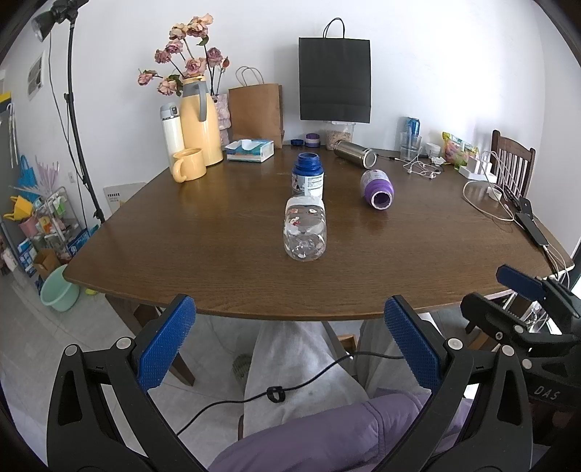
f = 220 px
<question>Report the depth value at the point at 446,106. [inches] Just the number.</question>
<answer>27.7</answer>
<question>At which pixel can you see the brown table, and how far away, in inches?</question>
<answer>218,254, 13.2 in</answer>
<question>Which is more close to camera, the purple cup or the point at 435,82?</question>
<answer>purple cup</answer>
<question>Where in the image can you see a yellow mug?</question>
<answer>189,164</answer>
